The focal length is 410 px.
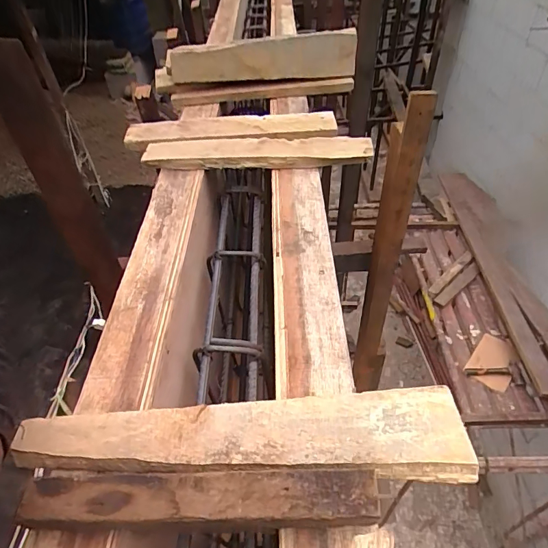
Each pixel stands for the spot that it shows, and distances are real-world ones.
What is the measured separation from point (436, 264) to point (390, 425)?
88.87 inches

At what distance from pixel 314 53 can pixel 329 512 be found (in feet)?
2.360

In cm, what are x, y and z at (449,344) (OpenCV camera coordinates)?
(90.5, 36.5, 209.4)

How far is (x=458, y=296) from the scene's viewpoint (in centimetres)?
221.7

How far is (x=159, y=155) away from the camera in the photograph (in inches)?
24.76

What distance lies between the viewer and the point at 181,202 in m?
0.557

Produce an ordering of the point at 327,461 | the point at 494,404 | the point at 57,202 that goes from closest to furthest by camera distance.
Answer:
the point at 327,461, the point at 57,202, the point at 494,404

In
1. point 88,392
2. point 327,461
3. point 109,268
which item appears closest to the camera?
point 327,461

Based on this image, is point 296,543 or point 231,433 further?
point 231,433

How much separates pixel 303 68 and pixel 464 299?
6.035 ft

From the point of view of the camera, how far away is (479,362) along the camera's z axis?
76.54 inches

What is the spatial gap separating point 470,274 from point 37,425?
233.1cm

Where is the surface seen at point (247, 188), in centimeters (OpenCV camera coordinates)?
(-4.1, -13.3, 62.9)

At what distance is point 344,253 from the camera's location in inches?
41.36

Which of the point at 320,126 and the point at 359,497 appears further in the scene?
the point at 320,126

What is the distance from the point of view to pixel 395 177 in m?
0.865

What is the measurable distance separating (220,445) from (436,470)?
158 millimetres

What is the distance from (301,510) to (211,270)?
0.357m

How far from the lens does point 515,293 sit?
2023 millimetres

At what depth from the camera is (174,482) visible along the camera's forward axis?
277mm

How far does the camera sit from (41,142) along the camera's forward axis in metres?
0.735

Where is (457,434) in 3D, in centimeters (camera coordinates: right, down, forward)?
(13.7, 12.0, 30.4)

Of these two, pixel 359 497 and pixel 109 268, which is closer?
pixel 359 497
